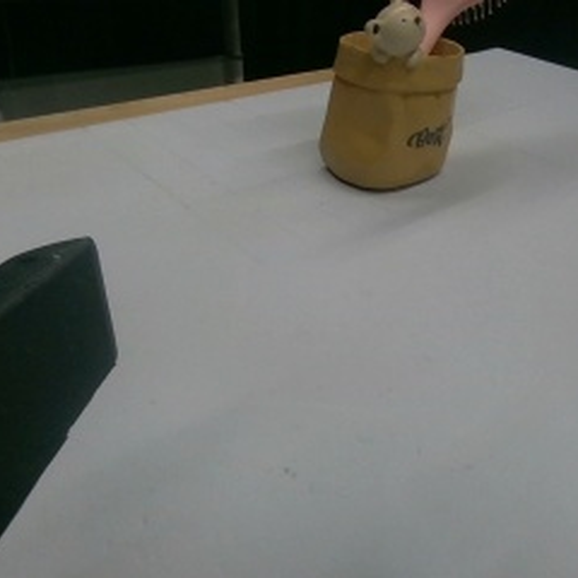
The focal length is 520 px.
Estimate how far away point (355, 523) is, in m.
0.150
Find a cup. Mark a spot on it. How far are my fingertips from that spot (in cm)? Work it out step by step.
Where the fingertips would meet: pixel (368, 267), depth ≈ 10.8 cm
Cup: pixel (388, 114), depth ≈ 29.5 cm
Forward = object depth - fingertip depth = 29.5 - 10.8 = 18.7 cm
Right of the fingertips ≈ 2.0 cm
Down from the fingertips ≈ -9.4 cm
Total distance = √(forward² + right² + down²) = √(18.7² + 2.0² + (-9.4)²) = 21.0 cm
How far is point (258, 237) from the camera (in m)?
0.272
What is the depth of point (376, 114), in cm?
29.6
